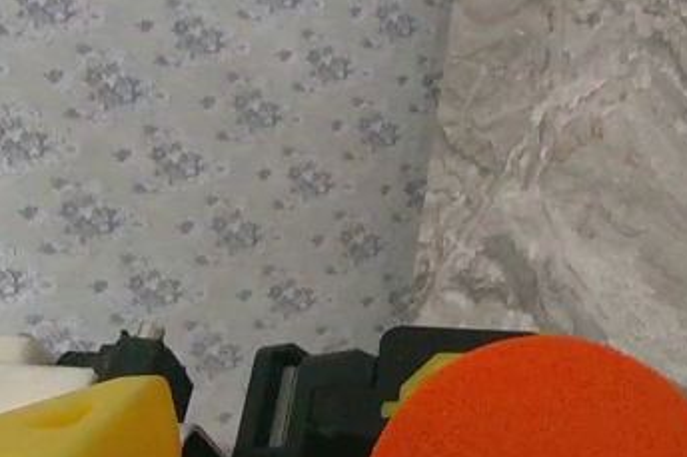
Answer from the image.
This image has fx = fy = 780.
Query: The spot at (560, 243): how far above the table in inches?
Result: Roughly 0.0 inches
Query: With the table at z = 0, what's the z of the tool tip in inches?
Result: Roughly 12.6 inches
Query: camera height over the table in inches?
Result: Roughly 14.7 inches
